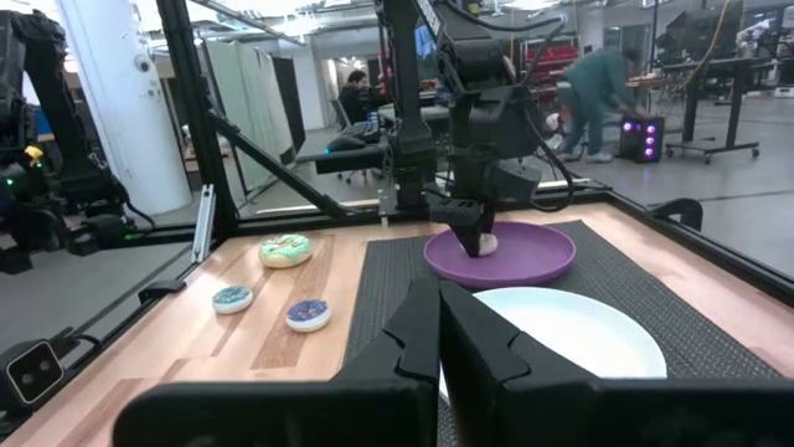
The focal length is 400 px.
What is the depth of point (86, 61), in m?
3.048
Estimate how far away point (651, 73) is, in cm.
373.9
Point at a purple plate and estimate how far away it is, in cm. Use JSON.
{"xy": [534, 256], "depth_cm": 54.1}
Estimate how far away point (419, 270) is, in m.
0.557
